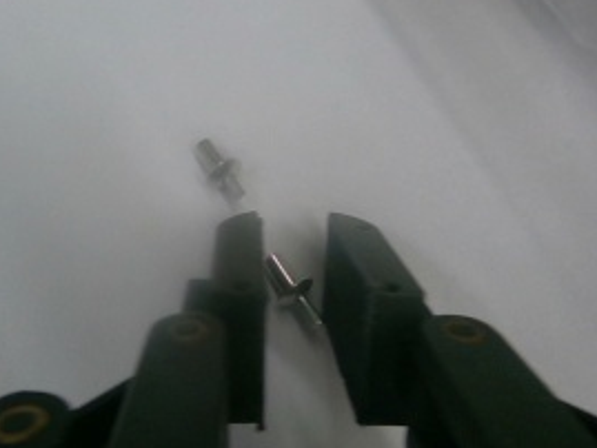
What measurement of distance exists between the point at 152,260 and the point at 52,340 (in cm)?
2.9

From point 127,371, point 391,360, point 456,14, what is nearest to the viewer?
point 391,360

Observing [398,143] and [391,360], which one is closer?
[391,360]

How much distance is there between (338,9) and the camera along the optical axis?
0.127m

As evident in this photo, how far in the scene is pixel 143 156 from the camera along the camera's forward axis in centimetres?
11.5

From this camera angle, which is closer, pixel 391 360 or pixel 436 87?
pixel 391 360

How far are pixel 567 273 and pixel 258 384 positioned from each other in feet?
0.263

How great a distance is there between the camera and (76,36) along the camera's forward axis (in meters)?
0.120

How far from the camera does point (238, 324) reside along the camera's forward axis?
0.075m

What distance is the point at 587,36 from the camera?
13.0 cm

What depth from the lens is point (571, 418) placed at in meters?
0.058

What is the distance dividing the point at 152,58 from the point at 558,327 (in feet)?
0.381

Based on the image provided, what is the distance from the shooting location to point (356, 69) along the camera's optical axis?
124 mm

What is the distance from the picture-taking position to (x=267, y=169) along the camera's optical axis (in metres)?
0.117

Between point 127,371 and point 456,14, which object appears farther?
point 456,14

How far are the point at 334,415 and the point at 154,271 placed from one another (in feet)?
0.171

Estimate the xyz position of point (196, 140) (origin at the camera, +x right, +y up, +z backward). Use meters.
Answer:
(-0.025, 0.020, -0.117)

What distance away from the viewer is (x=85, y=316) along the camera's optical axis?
0.349 feet

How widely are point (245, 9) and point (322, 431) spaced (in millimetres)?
105

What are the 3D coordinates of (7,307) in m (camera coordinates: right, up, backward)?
(-0.068, -0.019, -0.105)

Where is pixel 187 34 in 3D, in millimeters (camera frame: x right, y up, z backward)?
(-29, 49, -122)

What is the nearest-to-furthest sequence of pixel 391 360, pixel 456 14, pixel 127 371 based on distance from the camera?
1. pixel 391 360
2. pixel 127 371
3. pixel 456 14

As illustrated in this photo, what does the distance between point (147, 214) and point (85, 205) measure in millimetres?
15
